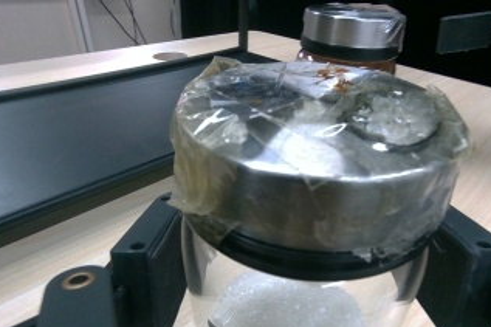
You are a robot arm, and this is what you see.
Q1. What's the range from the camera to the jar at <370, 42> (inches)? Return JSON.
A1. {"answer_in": 11.3}

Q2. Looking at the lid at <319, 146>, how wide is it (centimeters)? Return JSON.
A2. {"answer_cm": 5.2}

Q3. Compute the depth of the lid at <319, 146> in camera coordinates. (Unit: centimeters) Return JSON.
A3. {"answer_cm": 5.9}

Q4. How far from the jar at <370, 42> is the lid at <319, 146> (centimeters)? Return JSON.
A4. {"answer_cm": 26.9}

